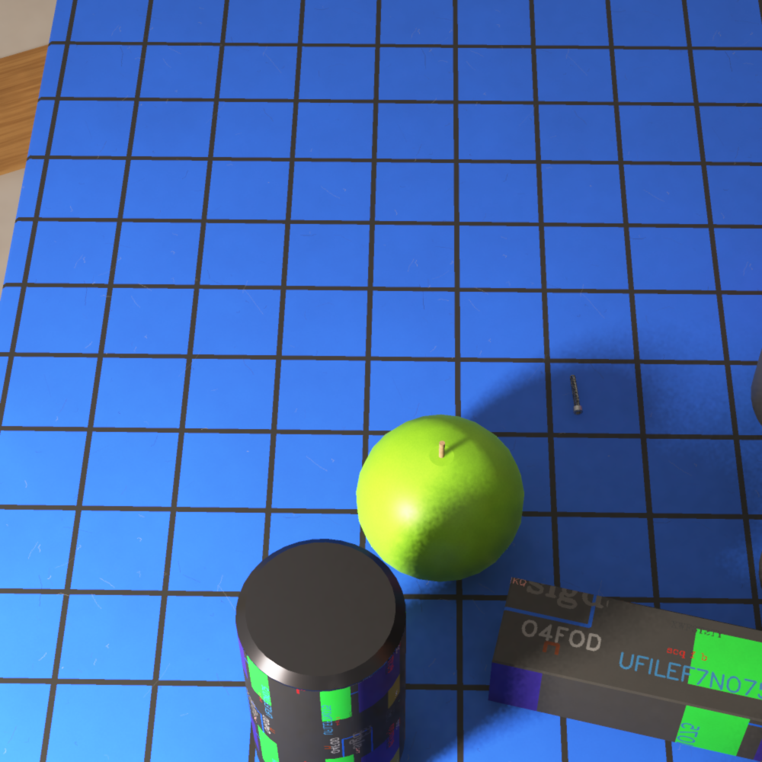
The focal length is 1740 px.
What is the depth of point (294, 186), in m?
0.96
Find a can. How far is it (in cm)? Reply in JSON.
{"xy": [324, 654], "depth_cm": 65.7}
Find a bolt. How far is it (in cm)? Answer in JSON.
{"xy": [575, 396], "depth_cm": 87.0}
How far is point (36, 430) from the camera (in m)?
0.86
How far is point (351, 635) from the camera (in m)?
0.66
